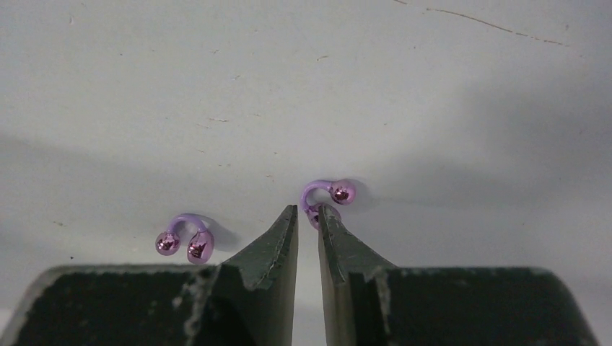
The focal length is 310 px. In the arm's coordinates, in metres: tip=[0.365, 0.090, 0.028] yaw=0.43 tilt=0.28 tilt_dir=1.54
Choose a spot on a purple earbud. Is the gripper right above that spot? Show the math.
Purple earbud: at (169, 241)
Going straight down, the gripper lands at: (304, 192)
Offset right in the picture ≈ -0.073 m
Offset up in the picture ≈ -0.024 m
Picture right, in the arm's axes = (cos(yaw), sin(yaw)) = (cos(0.43), sin(0.43)) = (0.909, 0.417)
Picture up, in the arm's axes = (-sin(yaw), cos(yaw)) = (-0.417, 0.909)
Move = offset right × picture right + offset up × picture up = -0.073 × (0.909, 0.417) + (-0.024) × (-0.417, 0.909) = (-0.056, -0.052) m
New position = tip + move = (0.365, 0.090) + (-0.056, -0.052) = (0.309, 0.038) m
Length of the move = √((-0.056)² + (-0.052)²) = 0.076 m
Lined up (within 0.02 m)? 0.076 ≥ 0.02, so no
